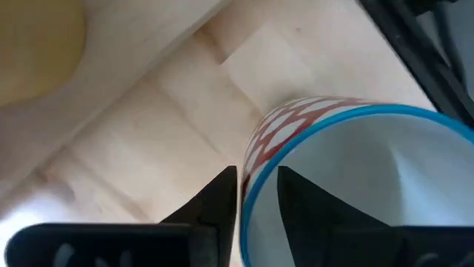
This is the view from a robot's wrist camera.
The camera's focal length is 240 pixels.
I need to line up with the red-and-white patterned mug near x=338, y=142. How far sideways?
5.2 cm to the right
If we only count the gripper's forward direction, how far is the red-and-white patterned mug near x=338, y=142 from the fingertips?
around 4.4 cm
